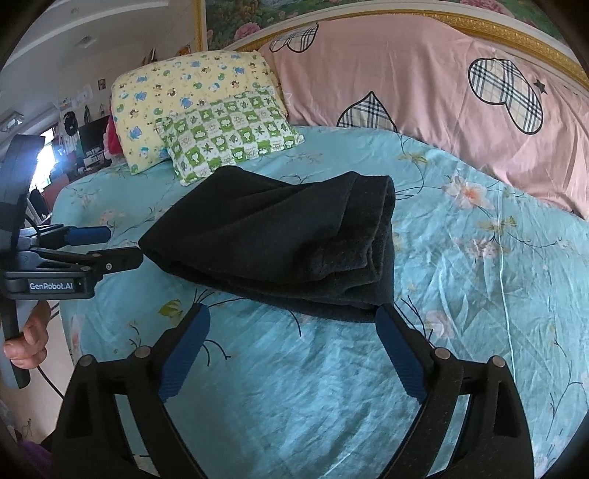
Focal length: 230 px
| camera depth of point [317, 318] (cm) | 19 |
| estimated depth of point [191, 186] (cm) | 45 |
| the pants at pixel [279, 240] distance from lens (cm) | 18 |
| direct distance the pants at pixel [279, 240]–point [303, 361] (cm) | 10 |
